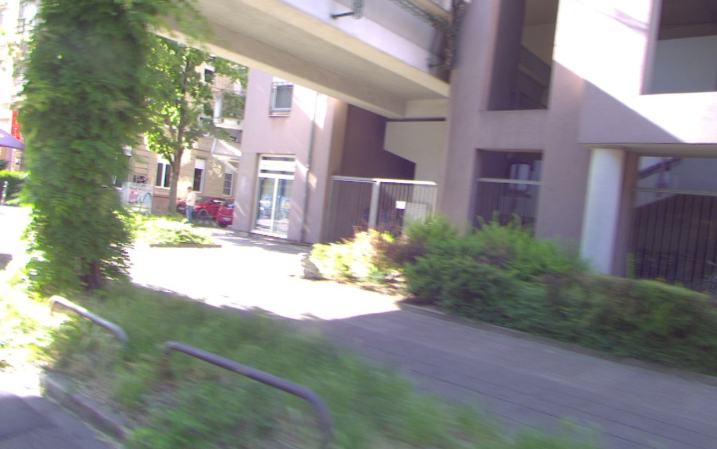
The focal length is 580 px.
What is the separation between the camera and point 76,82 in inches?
236

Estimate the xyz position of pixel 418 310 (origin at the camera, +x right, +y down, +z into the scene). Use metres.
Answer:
(0.85, 1.16, 8.11)

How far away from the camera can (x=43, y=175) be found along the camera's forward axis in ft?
19.9

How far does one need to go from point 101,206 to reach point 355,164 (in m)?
13.3

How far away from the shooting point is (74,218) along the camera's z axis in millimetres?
6114

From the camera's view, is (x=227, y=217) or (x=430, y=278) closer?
(x=430, y=278)

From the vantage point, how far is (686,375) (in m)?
5.99

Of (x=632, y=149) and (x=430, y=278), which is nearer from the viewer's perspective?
(x=430, y=278)

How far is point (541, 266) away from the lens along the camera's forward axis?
8457 millimetres

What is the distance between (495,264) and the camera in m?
8.82

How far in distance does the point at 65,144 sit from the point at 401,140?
43.2ft

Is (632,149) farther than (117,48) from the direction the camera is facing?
Yes

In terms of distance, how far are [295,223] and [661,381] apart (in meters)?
13.6

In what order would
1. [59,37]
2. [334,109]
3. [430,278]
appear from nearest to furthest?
[59,37] < [430,278] < [334,109]

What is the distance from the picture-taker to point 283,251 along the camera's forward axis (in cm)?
1510

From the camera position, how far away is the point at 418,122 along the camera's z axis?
1867cm

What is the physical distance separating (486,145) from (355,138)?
768 cm

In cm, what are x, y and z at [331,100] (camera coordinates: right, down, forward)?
(-83, -362, 1763)

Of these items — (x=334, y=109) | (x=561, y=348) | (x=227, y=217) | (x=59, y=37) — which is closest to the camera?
(x=59, y=37)

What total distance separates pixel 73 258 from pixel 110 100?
168 cm

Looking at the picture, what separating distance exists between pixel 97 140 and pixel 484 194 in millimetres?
9323

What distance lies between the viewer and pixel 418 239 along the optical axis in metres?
9.96

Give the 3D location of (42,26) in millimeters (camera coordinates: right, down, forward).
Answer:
(-3314, -1994, 6041)
